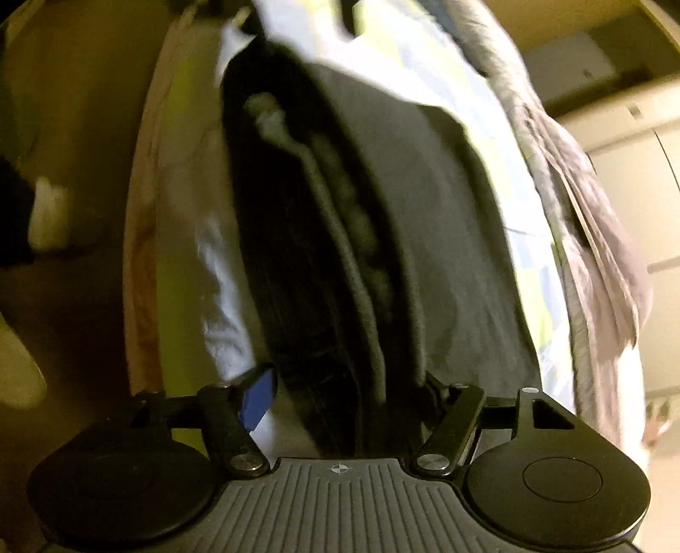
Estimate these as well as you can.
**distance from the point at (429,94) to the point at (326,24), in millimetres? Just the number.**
203

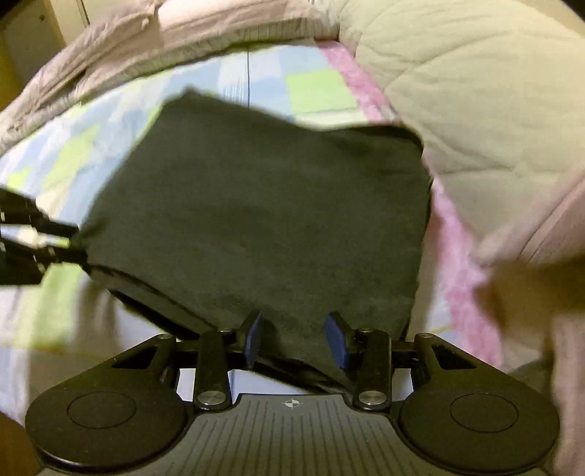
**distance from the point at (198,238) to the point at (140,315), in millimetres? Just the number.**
114

